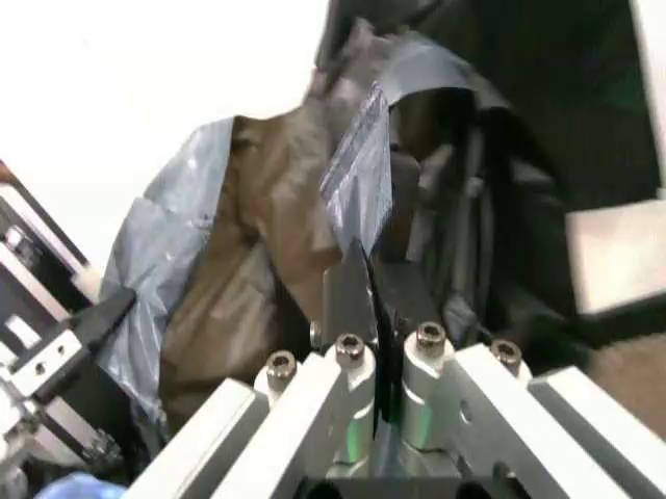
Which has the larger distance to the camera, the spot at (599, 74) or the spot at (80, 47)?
the spot at (80, 47)
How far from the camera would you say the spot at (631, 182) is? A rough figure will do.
0.36 m
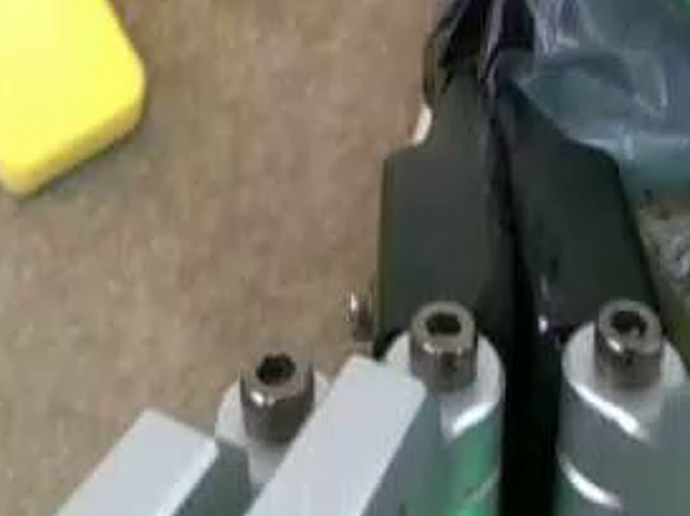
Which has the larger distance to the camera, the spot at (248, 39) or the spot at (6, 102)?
the spot at (248, 39)
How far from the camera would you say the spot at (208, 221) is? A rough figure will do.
0.39 m
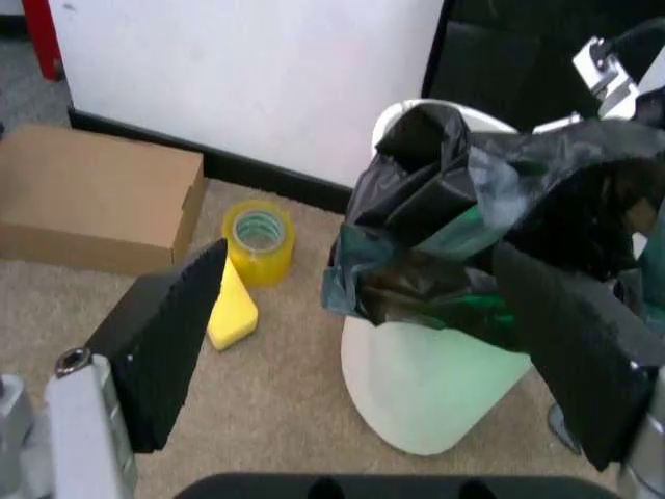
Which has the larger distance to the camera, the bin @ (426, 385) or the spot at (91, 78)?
the spot at (91, 78)
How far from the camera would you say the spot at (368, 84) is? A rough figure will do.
0.57 m
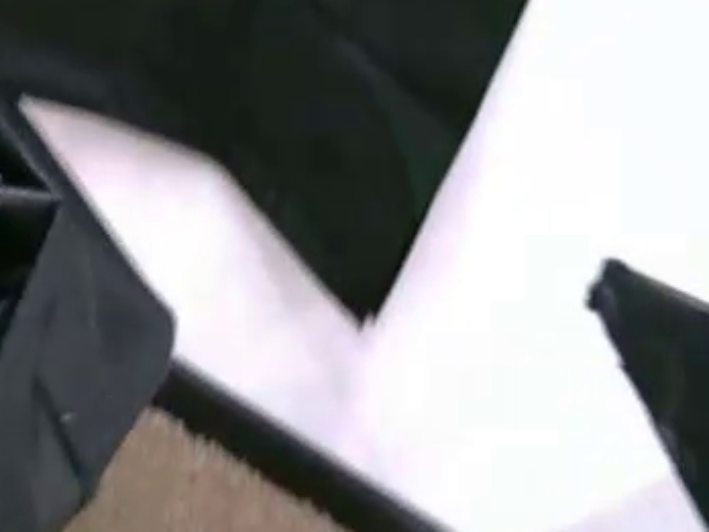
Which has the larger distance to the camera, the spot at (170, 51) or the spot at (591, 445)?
the spot at (591, 445)
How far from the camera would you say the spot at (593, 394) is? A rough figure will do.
0.48 m
